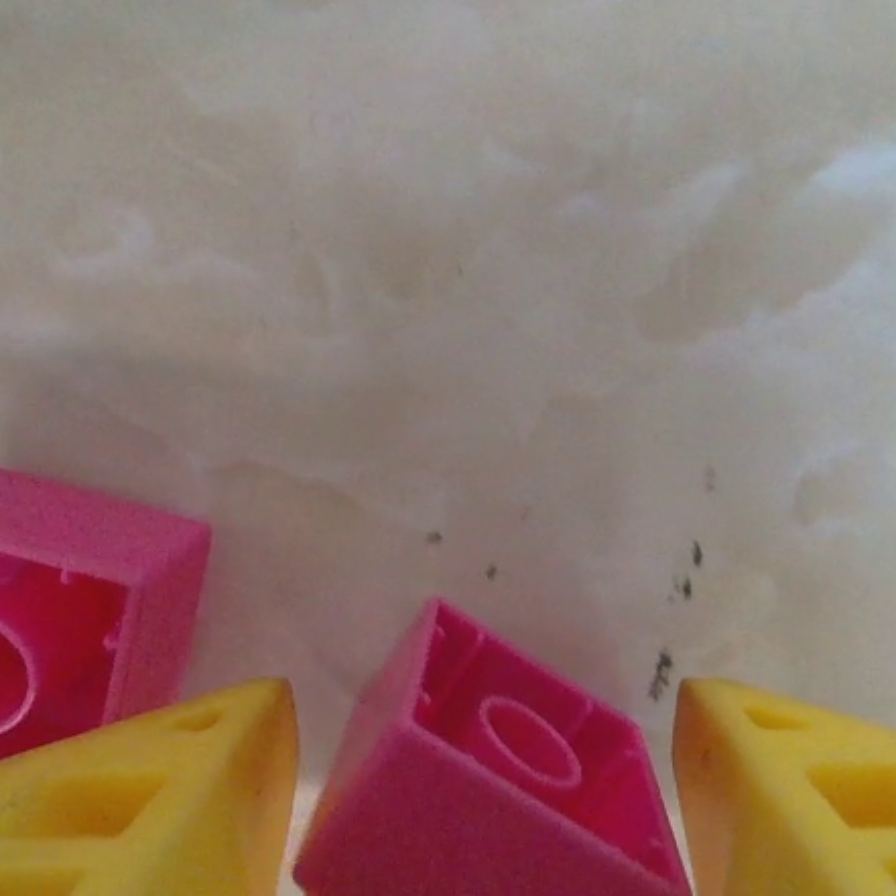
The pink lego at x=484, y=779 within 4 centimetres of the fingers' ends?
Yes
